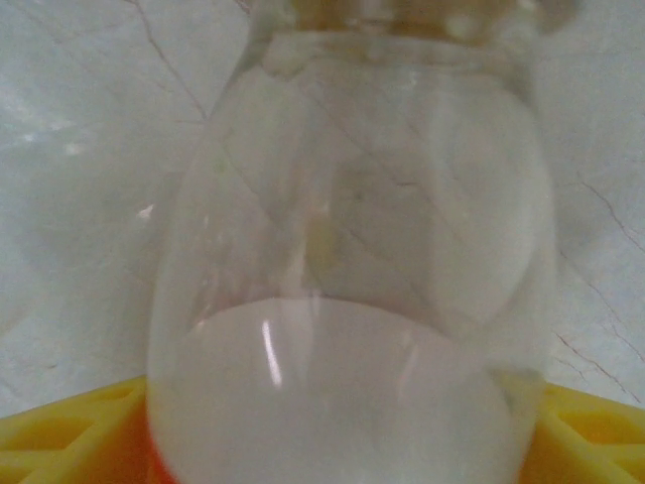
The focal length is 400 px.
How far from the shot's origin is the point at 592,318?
95 mm

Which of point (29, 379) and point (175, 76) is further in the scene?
point (29, 379)

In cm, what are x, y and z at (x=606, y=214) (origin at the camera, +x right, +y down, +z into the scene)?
(6.1, -0.6, 8.4)

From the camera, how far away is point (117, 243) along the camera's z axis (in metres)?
0.087

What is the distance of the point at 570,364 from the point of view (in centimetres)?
10.1

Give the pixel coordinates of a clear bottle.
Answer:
(353, 252)

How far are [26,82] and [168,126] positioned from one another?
2.7cm

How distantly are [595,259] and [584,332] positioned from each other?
0.020 meters

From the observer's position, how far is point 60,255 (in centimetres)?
8.8

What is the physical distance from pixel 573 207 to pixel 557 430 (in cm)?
4.5

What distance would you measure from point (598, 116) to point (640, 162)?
0.014 m

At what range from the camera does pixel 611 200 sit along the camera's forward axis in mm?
82

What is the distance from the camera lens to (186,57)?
72 mm

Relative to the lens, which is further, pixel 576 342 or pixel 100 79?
pixel 576 342

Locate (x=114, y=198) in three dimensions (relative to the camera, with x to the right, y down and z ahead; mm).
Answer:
(-43, -10, 83)

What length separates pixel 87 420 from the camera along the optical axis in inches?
2.73

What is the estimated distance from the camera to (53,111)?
0.075m

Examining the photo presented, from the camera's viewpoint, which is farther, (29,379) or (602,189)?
(29,379)
